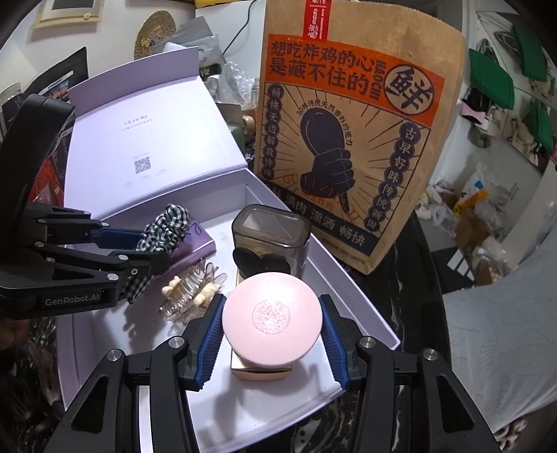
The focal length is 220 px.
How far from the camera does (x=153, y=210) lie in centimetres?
20.3

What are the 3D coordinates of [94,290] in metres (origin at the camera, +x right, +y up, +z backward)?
(-0.094, -0.031, -0.080)

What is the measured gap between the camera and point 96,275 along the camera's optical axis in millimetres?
87

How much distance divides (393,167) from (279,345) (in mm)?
137

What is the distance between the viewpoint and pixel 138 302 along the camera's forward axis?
0.560ft

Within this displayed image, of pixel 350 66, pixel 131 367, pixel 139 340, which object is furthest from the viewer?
pixel 139 340

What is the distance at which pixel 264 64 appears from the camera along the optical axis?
0.495ft

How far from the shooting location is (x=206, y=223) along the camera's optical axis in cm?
24.9

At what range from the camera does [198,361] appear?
64 millimetres

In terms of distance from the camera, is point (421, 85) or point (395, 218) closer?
point (421, 85)

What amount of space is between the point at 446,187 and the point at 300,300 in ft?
6.766

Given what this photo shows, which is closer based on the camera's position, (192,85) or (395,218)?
(395,218)

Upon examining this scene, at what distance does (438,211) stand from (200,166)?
180.0cm

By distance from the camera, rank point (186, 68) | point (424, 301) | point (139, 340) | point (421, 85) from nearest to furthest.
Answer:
point (421, 85), point (139, 340), point (424, 301), point (186, 68)

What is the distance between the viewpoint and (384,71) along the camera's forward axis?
10.5cm

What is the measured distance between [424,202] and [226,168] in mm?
1751

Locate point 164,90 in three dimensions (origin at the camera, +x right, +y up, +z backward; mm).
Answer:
(-171, 210, -258)

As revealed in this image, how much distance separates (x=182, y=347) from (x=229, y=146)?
0.222 m

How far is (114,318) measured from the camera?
15.4 cm

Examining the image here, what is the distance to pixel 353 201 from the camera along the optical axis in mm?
177

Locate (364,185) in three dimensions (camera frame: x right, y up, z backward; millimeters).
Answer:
(67, 33, -163)

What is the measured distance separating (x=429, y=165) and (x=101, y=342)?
307 mm

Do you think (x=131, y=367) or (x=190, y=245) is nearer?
(x=131, y=367)
